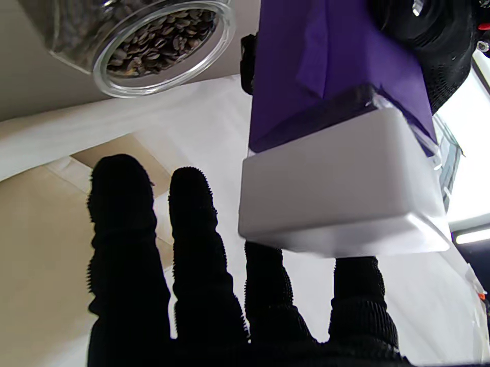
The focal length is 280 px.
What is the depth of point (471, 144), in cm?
190.1
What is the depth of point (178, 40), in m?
0.20
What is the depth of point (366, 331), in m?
0.09
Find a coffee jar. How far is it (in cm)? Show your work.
Location: (144, 44)
Endpoints: (46, 48), (225, 48)
Apparent span = 225 - 46 = 179 px
Actual span ~ 11.0 cm
Depth = focal length * actual span / apparent span = 280 * 11.0 / 179 = 17.2 cm
